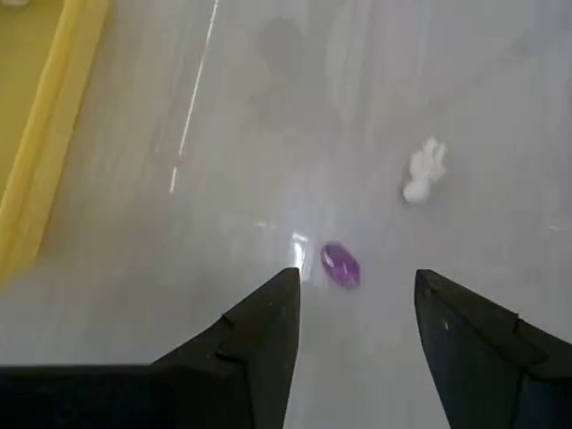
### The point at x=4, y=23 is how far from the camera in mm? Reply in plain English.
Around 167 mm.

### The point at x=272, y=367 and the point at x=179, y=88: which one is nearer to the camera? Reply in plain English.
Closer: the point at x=272, y=367

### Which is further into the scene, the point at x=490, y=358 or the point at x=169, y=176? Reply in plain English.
My answer is the point at x=169, y=176.

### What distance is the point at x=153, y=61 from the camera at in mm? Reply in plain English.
Close to 182 mm.

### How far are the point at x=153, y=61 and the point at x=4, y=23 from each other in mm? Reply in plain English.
I get 56 mm.

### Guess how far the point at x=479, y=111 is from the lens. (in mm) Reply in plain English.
It's roughly 215 mm from the lens.

